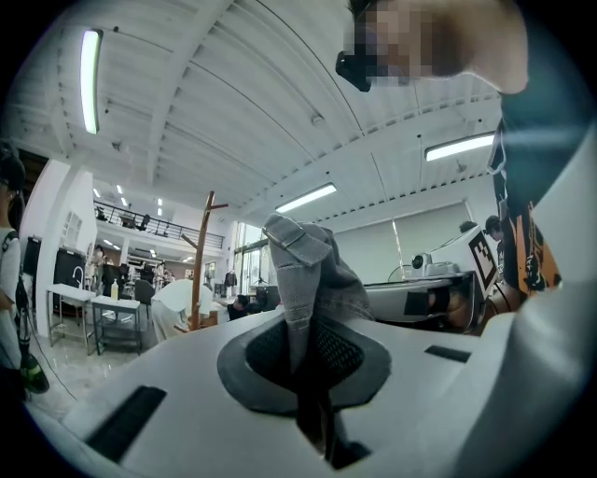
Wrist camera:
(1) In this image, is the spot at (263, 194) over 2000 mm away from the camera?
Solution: yep
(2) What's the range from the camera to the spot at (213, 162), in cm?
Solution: 181.6 cm
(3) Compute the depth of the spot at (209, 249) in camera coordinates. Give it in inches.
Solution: 219.2 in
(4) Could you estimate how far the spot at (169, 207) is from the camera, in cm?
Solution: 415.6 cm
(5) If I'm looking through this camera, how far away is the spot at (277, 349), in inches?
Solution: 3.1 in
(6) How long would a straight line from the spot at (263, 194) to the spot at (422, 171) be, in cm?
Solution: 302.9 cm
